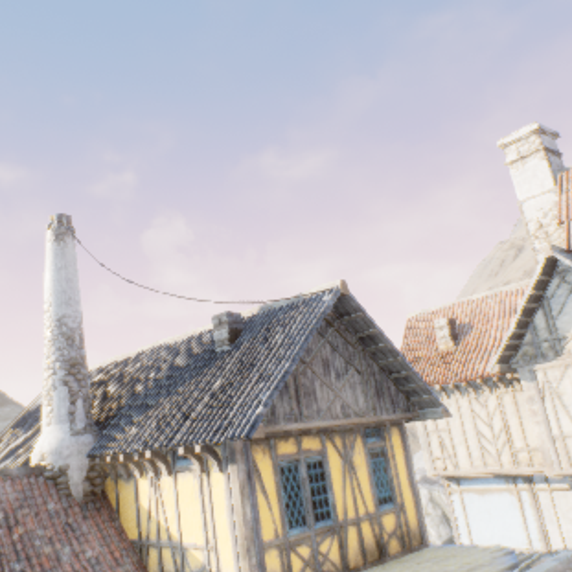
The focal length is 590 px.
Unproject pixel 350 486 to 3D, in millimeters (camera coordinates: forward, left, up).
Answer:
(13144, -1241, -4280)

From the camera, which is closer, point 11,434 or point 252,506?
point 252,506

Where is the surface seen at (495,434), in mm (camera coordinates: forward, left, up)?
(20290, -6452, -4734)

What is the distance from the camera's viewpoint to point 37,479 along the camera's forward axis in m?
12.9

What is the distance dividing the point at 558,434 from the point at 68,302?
45.4 ft

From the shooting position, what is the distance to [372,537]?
13.2m

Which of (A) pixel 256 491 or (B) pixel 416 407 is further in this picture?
(B) pixel 416 407

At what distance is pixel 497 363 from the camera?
18593 mm

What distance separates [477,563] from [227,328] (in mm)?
6813

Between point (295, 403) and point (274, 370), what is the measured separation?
39.5 inches

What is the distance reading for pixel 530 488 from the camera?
2002 cm

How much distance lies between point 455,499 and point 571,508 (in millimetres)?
3736

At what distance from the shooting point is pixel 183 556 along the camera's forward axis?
38.2ft

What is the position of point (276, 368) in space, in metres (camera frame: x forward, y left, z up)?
(11.57, 0.28, -1.60)

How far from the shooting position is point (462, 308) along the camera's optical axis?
2333 centimetres

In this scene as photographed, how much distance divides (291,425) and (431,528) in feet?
141

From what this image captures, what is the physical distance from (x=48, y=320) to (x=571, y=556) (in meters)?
12.3

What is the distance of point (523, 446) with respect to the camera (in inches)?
775

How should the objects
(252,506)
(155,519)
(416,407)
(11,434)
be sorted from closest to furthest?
(252,506)
(155,519)
(416,407)
(11,434)

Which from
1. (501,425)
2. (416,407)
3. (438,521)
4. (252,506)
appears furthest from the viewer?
(438,521)

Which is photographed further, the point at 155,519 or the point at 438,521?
the point at 438,521

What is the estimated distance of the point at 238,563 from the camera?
10644 mm

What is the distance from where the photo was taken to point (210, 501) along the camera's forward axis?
36.9 ft
